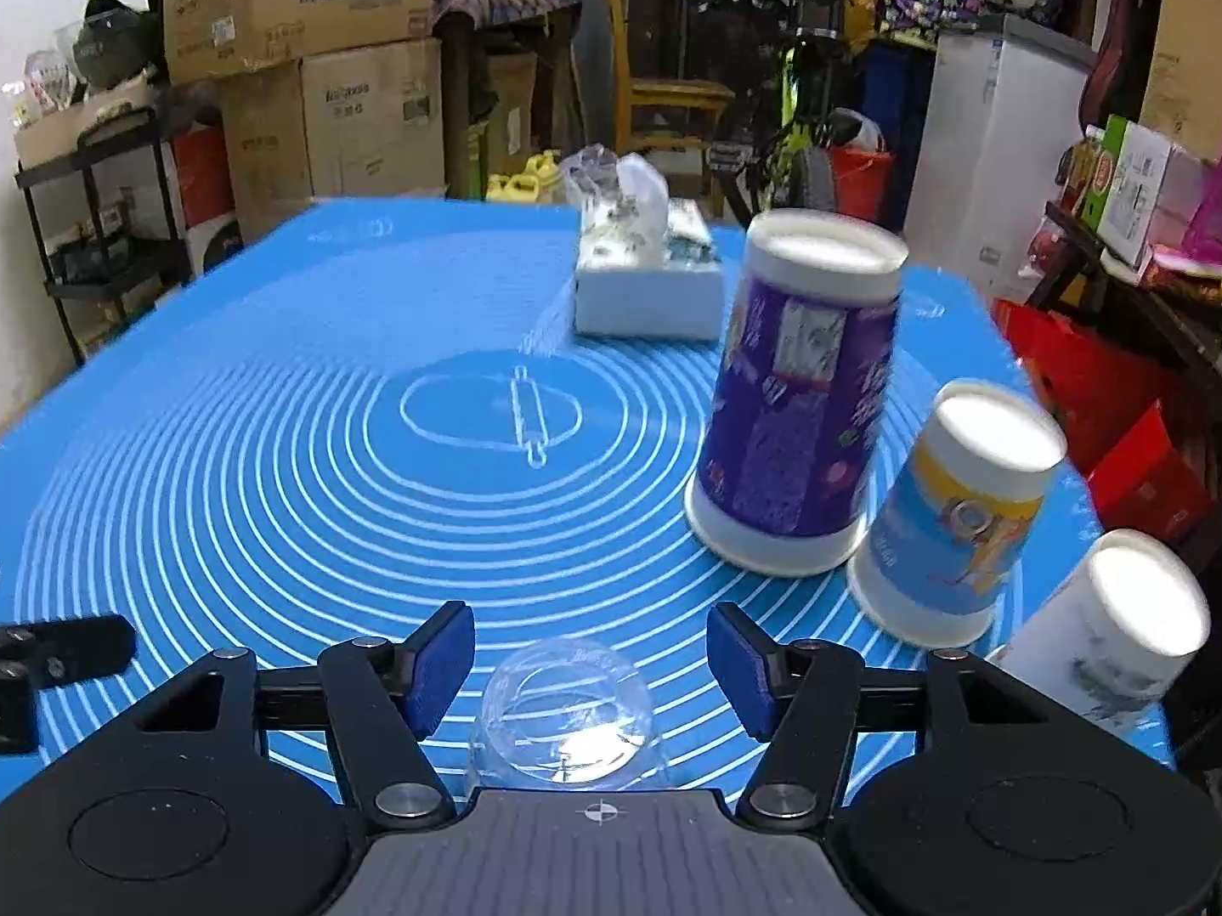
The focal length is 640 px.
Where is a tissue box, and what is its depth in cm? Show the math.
Location: (676, 300)
Edges: (576, 267), (722, 271)
Size in pixels = sqrt((722 - 576)^2 + (271 - 267)^2) = 146 px
Real size: about 8.6 cm
Depth = focal length * real size / size in pixels = 640 * 8.6 / 146 = 37.7 cm
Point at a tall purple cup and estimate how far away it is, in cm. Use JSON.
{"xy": [774, 488], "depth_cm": 22.5}
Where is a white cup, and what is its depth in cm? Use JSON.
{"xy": [1110, 641], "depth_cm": 13.3}
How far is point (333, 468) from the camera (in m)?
0.287
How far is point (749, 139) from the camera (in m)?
1.490
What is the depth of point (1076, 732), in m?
0.057
